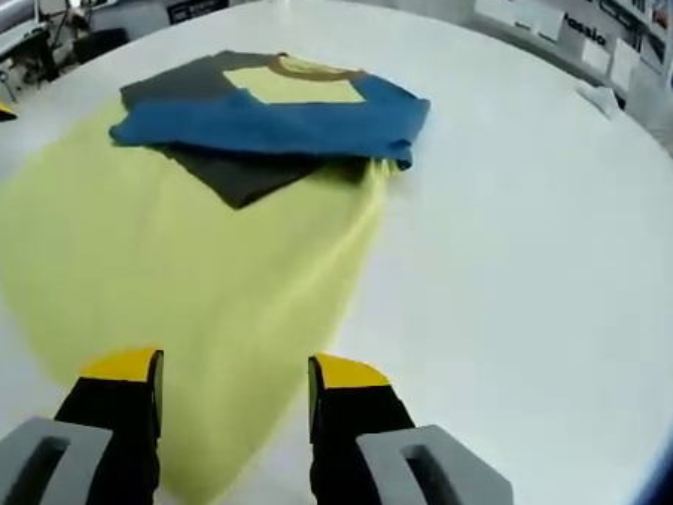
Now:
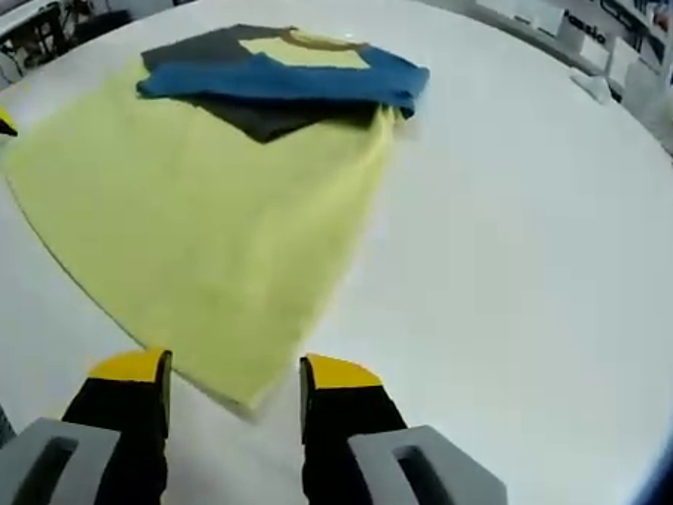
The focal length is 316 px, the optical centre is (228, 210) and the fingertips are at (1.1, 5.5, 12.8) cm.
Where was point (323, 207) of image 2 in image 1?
[303, 291]
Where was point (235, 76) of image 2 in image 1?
[212, 121]
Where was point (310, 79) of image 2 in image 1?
[293, 126]
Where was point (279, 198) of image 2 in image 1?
[252, 281]
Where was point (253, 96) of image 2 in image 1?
[229, 148]
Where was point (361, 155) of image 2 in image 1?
[349, 220]
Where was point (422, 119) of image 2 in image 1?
[421, 166]
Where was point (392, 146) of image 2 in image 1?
[386, 205]
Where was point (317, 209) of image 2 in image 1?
[296, 294]
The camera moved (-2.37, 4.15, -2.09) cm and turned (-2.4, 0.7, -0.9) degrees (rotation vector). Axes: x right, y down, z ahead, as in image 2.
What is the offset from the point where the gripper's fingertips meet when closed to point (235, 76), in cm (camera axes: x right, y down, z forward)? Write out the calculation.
In image 1: (212, 121)
Lens distortion: too large to triangulate
Estimated depth ≈ 29.1 cm
Right of the camera ≈ 0.7 cm
Down from the camera ≈ -13.2 cm
Offset = (right, down, depth) - fingertips = (0.7, -13.2, 29.1) - (1.1, 5.5, 12.8) = (-0.4, -18.7, 16.3) cm
Between the fingers? no
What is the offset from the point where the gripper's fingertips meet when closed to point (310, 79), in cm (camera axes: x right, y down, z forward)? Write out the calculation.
In image 1: (293, 126)
Lens distortion: too large to triangulate
Estimated depth ≈ 26.8 cm
Right of the camera ≈ 7.6 cm
Down from the camera ≈ -12.1 cm
Offset = (right, down, depth) - fingertips = (7.6, -12.1, 26.8) - (1.1, 5.5, 12.8) = (6.5, -17.6, 14.0) cm
Between the fingers? no
